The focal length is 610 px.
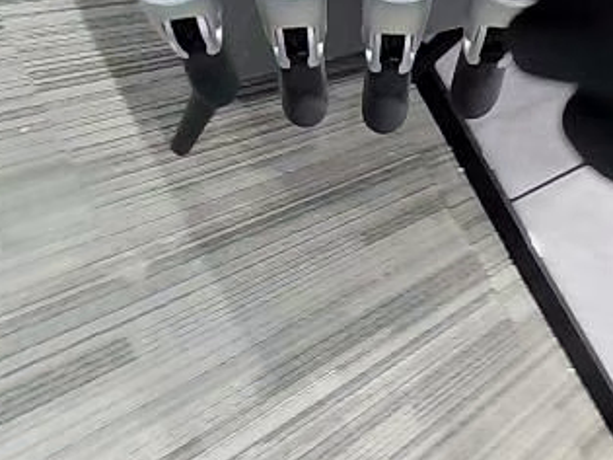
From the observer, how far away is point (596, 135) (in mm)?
74

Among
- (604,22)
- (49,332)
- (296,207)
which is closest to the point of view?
(604,22)

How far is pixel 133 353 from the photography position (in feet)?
2.181

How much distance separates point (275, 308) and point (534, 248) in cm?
42.3

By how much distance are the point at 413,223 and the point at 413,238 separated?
0.96 inches

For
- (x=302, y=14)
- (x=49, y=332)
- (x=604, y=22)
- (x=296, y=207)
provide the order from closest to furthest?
(x=604, y=22)
(x=302, y=14)
(x=49, y=332)
(x=296, y=207)

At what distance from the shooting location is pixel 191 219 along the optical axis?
0.735 metres

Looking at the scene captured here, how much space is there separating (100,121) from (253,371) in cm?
33.7

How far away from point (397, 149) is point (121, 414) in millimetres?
517

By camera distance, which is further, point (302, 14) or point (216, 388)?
point (216, 388)

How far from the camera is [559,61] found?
69 mm

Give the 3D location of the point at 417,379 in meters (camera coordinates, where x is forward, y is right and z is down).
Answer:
(0.800, 0.146, 0.193)

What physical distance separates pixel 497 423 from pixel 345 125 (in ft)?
1.522

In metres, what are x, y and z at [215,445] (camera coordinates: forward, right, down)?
(0.671, -0.093, 0.224)

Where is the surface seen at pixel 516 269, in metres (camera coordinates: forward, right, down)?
(0.939, 0.330, 0.063)

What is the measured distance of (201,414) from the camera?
67.4 cm

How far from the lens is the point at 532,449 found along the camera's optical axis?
84.4 cm

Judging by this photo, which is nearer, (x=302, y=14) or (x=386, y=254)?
(x=302, y=14)

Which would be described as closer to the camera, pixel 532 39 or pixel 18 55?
pixel 532 39

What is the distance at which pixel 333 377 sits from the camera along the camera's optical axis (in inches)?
29.58

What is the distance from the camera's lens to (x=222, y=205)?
757mm

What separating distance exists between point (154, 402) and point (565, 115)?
0.637 m

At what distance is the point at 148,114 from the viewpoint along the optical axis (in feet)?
2.472
